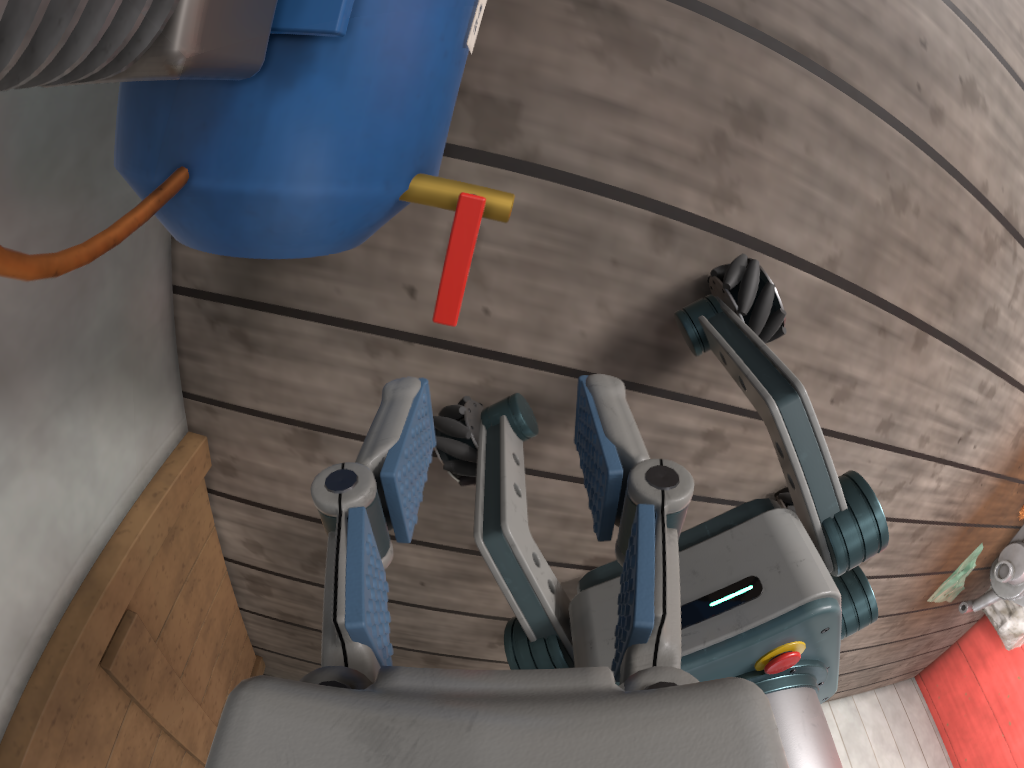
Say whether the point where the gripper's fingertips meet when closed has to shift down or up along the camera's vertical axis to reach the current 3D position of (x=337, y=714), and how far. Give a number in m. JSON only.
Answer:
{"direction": "down", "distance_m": 0.024}

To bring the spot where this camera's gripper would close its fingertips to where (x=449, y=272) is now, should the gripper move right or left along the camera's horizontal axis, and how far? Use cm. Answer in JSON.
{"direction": "left", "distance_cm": 3.5}

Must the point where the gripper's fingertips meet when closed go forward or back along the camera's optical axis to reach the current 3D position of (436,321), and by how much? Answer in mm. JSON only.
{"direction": "forward", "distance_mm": 166}

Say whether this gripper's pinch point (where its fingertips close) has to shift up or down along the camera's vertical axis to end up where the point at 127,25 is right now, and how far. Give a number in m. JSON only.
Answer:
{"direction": "up", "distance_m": 0.126}

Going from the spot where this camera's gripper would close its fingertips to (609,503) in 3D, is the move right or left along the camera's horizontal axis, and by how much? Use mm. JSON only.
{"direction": "right", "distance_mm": 25}

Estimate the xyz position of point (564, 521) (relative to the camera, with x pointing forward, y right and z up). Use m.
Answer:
(0.778, 0.087, -0.229)

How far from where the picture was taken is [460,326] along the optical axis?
596 millimetres

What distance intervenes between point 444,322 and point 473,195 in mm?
83

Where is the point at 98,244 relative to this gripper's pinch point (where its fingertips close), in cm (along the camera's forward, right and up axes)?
(0.7, -16.9, 7.3)

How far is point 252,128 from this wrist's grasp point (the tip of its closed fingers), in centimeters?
19.8

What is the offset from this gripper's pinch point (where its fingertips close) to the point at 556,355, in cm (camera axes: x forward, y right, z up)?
(48.4, 6.0, 5.2)

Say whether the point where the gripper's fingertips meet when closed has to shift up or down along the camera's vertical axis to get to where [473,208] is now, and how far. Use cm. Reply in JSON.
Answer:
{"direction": "up", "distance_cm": 11.6}

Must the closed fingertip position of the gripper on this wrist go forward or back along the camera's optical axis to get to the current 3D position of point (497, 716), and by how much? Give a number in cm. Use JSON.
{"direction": "back", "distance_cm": 9.0}

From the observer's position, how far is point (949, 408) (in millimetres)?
685

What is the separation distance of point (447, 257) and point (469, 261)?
0.013 m

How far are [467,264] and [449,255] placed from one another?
12mm

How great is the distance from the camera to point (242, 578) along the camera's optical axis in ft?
2.897

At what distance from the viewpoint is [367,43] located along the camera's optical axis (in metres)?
0.195

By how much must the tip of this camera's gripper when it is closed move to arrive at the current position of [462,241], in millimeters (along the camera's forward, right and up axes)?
(140, -27, 99)

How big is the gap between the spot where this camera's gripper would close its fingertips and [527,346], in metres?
0.481
